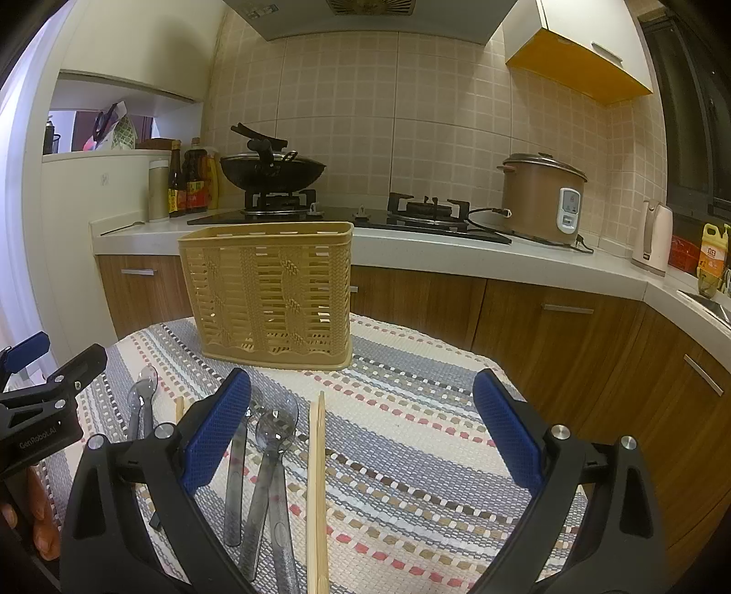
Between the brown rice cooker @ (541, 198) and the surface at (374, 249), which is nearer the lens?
the surface at (374, 249)
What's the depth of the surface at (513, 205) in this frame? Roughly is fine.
roughly 70 cm
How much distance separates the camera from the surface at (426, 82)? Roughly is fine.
roughly 79 cm
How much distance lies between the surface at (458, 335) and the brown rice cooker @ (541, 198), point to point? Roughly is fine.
roughly 46 cm
